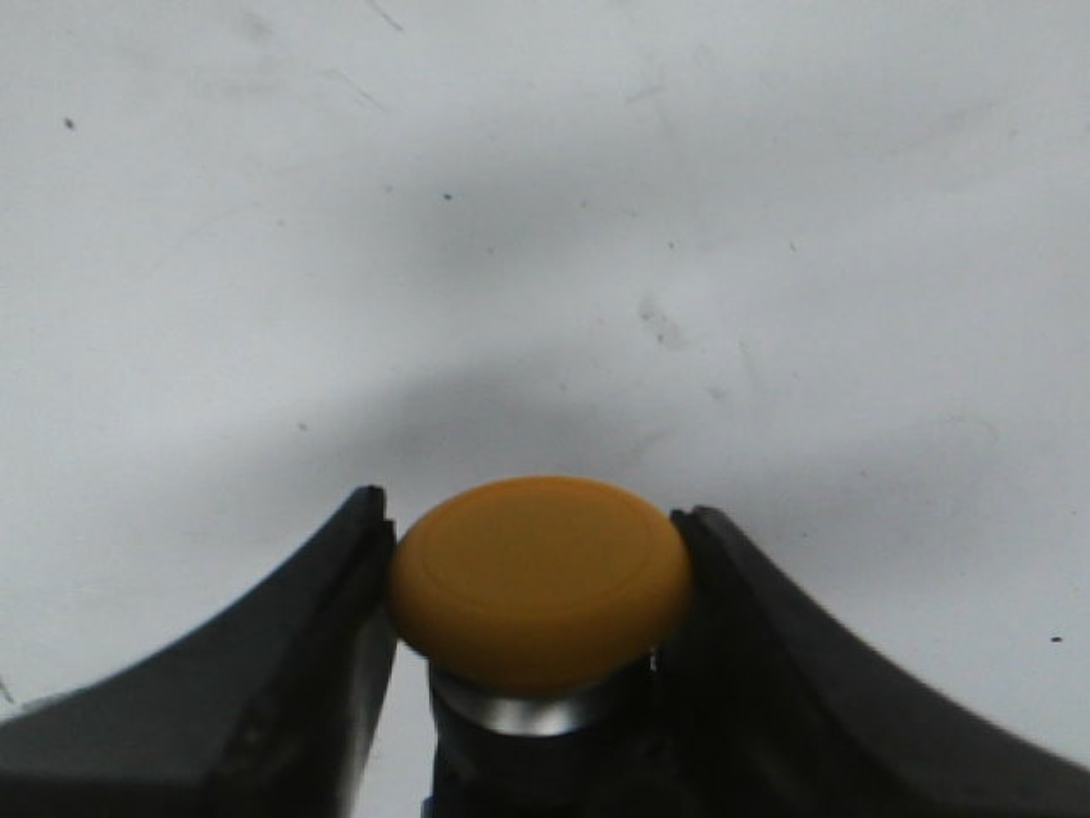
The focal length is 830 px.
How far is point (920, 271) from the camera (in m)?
0.206
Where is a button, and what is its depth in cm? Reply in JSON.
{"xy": [535, 583], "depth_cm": 9.6}
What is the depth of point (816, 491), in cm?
21.2
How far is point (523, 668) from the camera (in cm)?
9.0
